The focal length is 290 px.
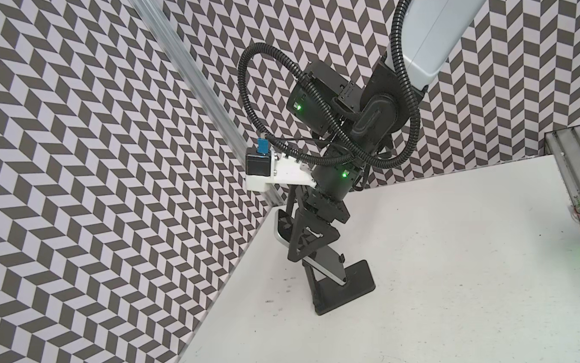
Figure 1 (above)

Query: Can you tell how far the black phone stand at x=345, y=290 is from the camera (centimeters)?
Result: Around 47.9 centimeters
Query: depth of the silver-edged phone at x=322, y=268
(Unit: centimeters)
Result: Around 45.5 centimeters
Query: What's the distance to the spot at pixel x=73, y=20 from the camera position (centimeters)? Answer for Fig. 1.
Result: Around 62.6 centimeters
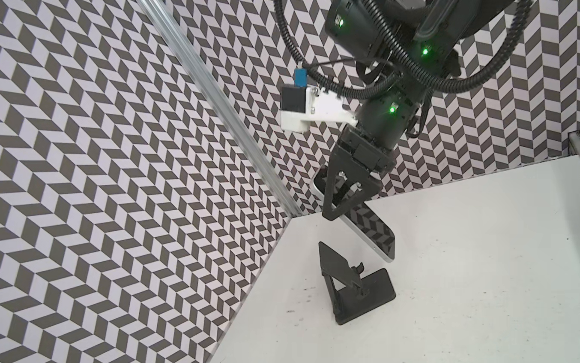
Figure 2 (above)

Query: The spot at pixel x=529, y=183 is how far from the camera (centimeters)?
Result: Around 46.1 centimeters
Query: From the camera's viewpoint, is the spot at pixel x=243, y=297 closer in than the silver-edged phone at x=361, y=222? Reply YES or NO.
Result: NO
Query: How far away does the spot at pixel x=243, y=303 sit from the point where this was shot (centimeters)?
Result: Around 67.9 centimeters
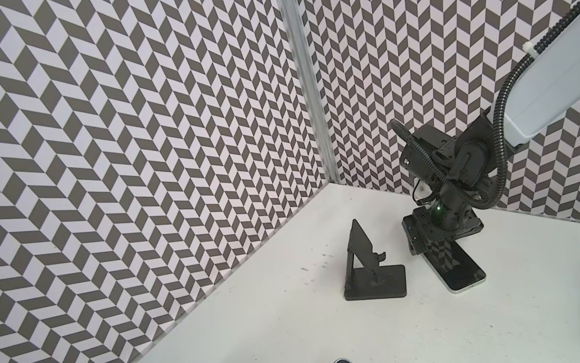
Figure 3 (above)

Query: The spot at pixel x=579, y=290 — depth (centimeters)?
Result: Around 35.0 centimeters
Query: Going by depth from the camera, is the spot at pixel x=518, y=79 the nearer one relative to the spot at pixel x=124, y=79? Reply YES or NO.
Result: YES
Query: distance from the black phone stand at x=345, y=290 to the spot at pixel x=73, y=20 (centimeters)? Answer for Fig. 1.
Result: Around 63.7 centimeters
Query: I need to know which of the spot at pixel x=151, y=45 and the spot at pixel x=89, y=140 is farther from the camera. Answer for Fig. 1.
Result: The spot at pixel x=151, y=45
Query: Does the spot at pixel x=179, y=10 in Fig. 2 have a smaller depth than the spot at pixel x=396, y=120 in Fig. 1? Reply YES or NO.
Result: NO
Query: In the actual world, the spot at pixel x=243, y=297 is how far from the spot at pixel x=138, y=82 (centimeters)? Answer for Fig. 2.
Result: Around 48.8 centimeters
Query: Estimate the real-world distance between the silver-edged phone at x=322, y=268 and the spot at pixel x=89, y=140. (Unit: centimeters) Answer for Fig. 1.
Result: Around 46.0 centimeters
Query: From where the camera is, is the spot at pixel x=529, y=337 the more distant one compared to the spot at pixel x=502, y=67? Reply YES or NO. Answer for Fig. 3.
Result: NO
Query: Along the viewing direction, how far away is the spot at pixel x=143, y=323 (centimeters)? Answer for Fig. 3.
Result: Around 59.9 centimeters
